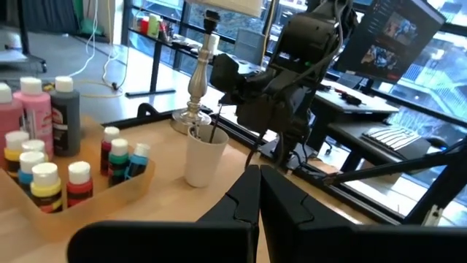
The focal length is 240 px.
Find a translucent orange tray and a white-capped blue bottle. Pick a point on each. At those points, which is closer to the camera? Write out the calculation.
Translucent orange tray: at (57, 226), depth ≈ 31.8 cm
White-capped blue bottle: at (135, 169), depth ≈ 42.6 cm
Compare the depths: 31.8 < 42.6
Answer: translucent orange tray
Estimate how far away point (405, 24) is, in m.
1.018
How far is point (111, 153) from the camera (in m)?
0.422
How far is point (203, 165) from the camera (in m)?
0.489
